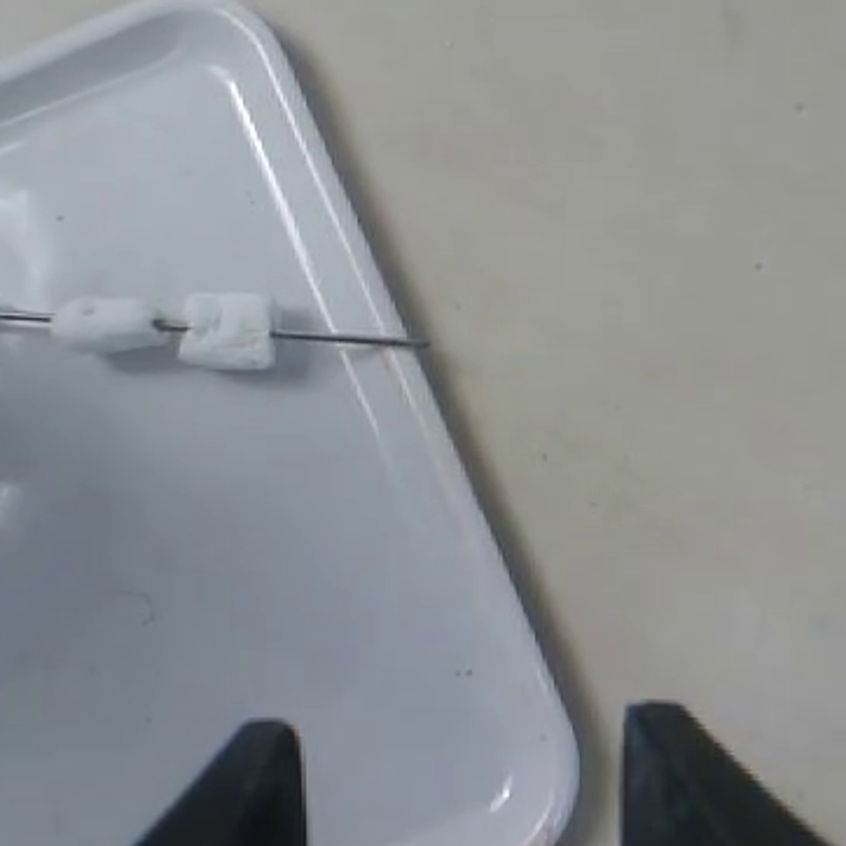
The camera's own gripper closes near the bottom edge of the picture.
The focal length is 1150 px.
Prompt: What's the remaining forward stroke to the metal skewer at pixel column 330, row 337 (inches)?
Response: 8.6 in from the fingertips.

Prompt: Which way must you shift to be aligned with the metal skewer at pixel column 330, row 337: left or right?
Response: Left, I think.

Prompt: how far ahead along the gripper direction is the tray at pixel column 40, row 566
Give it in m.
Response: Roughly 0.199 m.

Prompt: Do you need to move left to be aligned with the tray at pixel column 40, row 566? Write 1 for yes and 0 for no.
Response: 1

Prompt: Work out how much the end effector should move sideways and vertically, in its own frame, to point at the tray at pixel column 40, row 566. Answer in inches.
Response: Move 4.5 in left and 2.4 in down.

